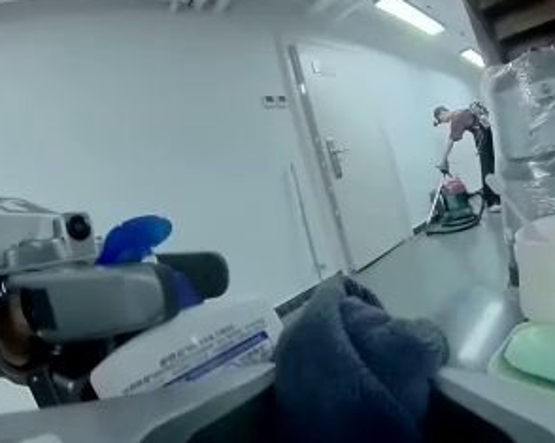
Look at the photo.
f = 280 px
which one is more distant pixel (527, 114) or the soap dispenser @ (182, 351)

pixel (527, 114)

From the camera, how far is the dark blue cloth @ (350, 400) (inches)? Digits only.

3.0

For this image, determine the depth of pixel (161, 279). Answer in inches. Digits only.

4.6

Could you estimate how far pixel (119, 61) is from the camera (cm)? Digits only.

158.8

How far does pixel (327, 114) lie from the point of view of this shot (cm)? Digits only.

227.6

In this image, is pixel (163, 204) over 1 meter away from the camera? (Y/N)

Y

